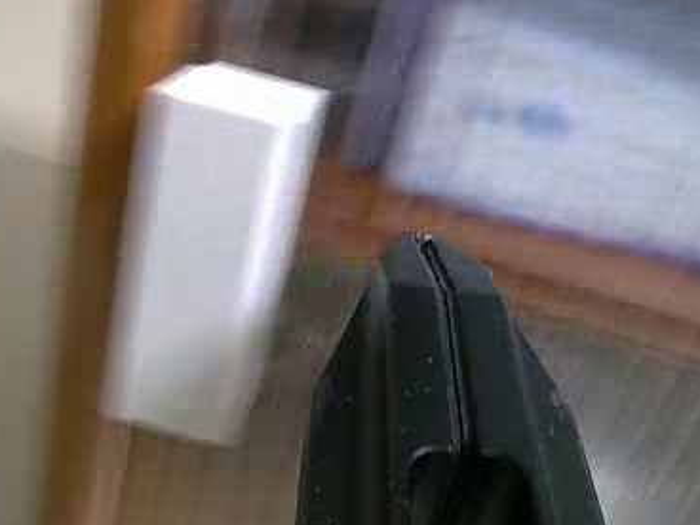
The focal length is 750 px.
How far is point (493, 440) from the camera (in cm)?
7.0
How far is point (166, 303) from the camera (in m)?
0.10
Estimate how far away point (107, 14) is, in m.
0.10
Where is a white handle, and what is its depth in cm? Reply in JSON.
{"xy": [210, 244], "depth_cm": 9.9}
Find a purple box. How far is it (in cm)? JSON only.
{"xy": [655, 118], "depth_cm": 11.5}
